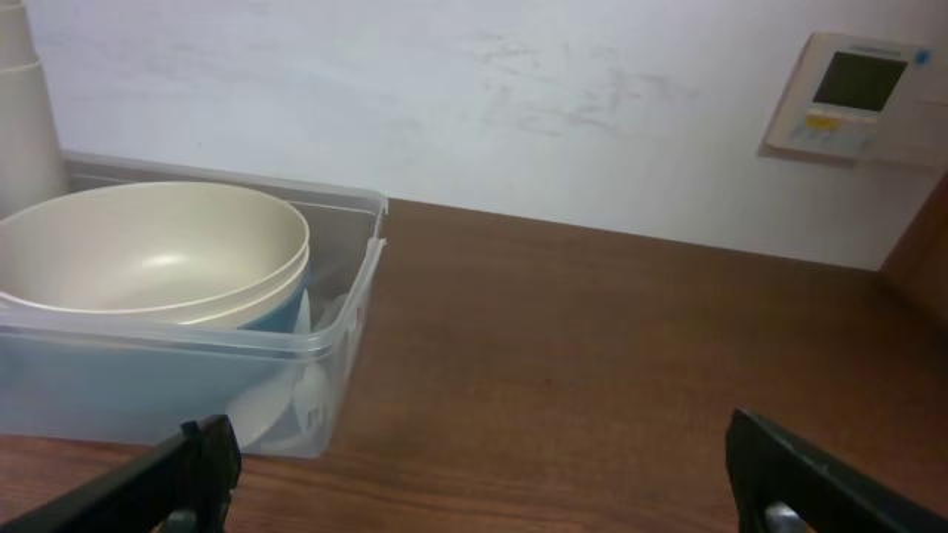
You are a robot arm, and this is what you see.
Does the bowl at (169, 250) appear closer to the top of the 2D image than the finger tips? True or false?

true

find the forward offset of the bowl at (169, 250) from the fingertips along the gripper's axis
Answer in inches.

10.0

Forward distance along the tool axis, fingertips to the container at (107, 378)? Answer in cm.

11.3

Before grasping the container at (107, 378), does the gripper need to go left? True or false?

true

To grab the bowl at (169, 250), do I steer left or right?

left

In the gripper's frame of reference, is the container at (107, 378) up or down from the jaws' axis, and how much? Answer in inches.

down 2.9

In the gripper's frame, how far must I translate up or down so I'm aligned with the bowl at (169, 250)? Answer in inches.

down 2.6

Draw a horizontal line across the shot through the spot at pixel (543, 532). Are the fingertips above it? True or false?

true

